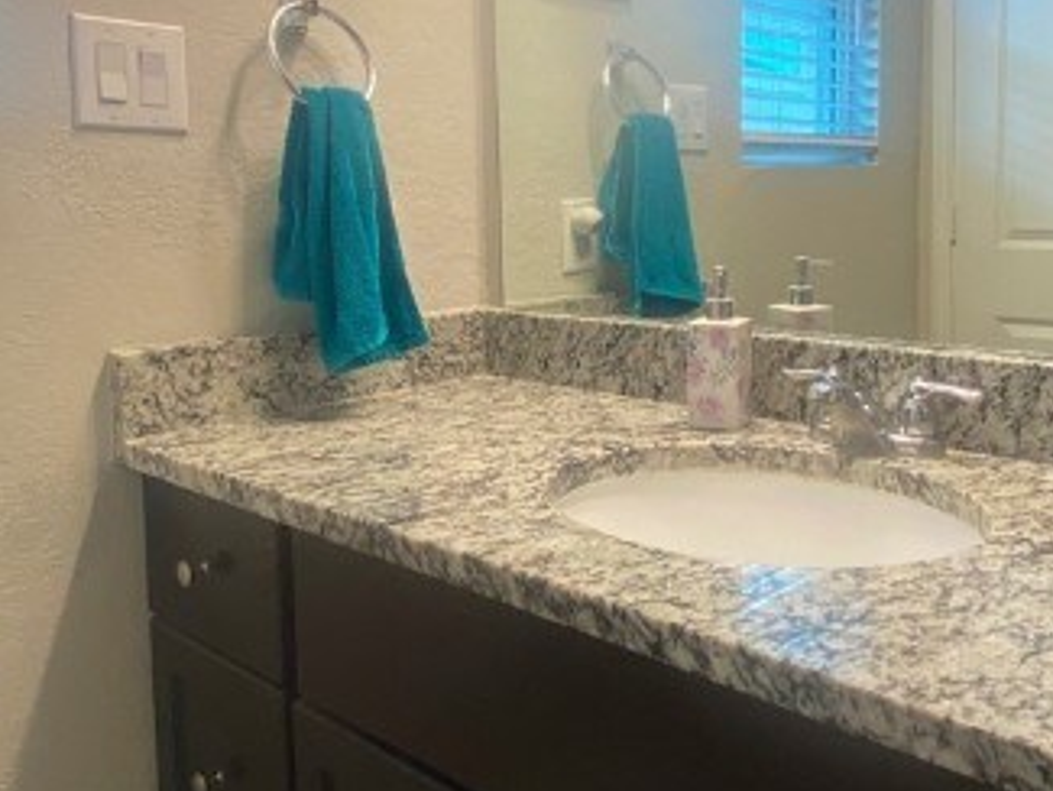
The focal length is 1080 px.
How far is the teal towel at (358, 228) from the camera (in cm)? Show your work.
Opposite edges: (297, 90), (365, 368)
Real size ≈ 32.5 cm
Size in the image = √((365 - 297)² + (368 - 90)²) = 286 px
Depth = focal length · real size / size in the image = 1080 · 32.5 / 286 = 122.7 cm
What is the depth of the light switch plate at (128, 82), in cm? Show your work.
Opposite edges: (128, 18), (128, 134)
Real size ≈ 12.2 cm
Size in the image = 134 - 18 = 116 px
Depth = focal length · real size / size in the image = 1080 · 12.2 / 116 = 113.6 cm
